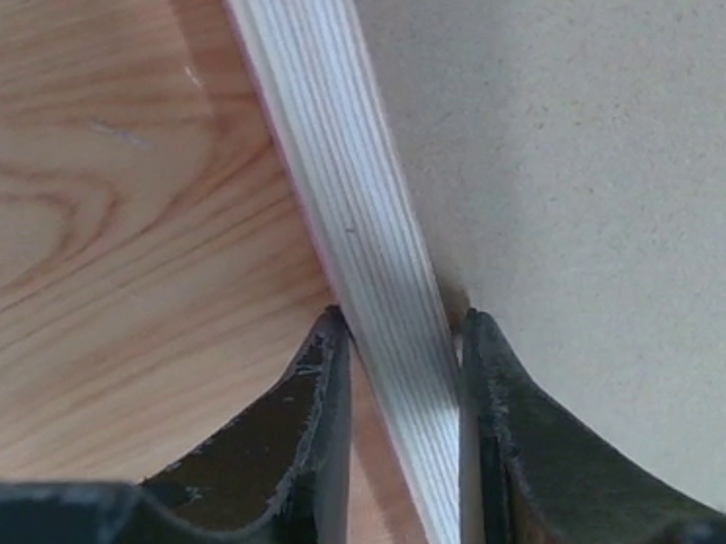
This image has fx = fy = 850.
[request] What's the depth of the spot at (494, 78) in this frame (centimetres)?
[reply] 13.4
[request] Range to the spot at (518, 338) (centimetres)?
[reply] 16.4
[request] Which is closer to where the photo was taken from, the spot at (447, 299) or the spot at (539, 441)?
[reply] spot at (539, 441)
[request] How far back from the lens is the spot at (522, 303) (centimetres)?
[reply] 15.9
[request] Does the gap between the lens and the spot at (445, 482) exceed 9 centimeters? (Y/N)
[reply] Y.
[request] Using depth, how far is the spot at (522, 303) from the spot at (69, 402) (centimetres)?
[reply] 8.3
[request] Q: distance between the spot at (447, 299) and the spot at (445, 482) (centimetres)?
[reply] 3.7
